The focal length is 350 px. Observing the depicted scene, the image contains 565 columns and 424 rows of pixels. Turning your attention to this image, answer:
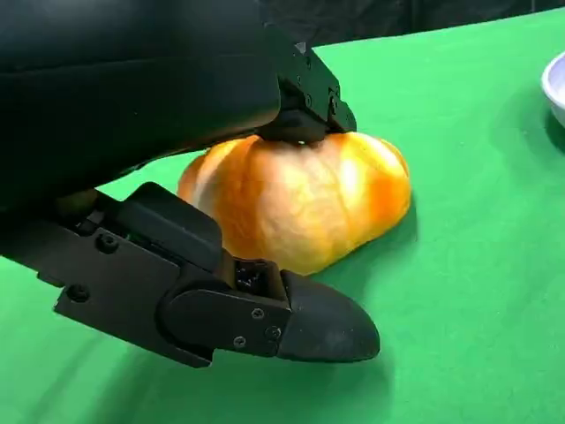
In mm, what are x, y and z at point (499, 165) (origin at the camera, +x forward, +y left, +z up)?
(167, -103, 23)

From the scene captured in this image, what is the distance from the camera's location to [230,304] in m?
0.080

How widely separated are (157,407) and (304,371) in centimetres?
4.8

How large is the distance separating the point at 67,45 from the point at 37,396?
12.7 centimetres

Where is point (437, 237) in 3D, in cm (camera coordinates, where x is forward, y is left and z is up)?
(13.8, -6.0, -1.0)

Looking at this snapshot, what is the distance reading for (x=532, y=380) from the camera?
89mm

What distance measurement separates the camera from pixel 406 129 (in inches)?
8.84

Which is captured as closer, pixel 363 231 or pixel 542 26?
pixel 363 231

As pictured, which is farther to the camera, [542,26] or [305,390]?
[542,26]

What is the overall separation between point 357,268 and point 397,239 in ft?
0.071

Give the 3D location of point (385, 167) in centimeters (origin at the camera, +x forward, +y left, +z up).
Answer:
(13.4, -3.8, 1.8)

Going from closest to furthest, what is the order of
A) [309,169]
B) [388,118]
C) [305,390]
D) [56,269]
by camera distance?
[56,269]
[305,390]
[309,169]
[388,118]

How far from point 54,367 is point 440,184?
0.182 m

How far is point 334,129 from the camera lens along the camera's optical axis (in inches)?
5.53

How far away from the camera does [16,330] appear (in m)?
0.153

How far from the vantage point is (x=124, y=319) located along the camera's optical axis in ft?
0.250

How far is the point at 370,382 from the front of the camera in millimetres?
99

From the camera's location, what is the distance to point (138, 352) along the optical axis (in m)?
0.128

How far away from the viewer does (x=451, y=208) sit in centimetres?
15.1

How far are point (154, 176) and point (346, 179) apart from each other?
183 millimetres

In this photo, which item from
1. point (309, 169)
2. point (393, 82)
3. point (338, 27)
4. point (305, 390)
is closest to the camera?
point (305, 390)

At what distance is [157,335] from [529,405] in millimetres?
91

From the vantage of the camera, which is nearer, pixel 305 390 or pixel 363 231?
pixel 305 390
